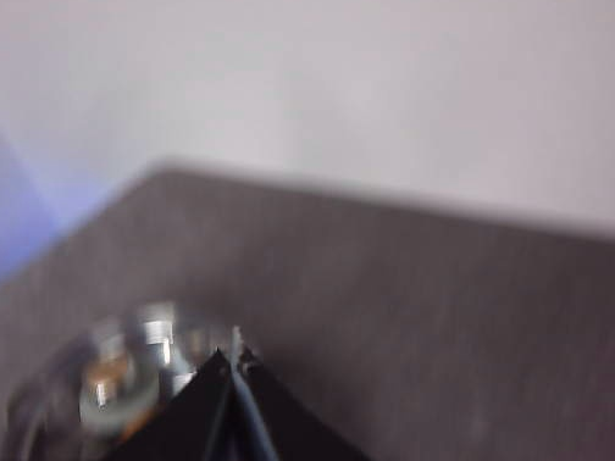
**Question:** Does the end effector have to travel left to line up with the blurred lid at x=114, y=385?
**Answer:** Yes

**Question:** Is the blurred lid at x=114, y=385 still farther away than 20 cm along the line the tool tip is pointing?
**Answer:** Yes

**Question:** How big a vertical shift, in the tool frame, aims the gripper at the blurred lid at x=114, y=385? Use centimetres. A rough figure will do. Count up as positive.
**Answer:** -19

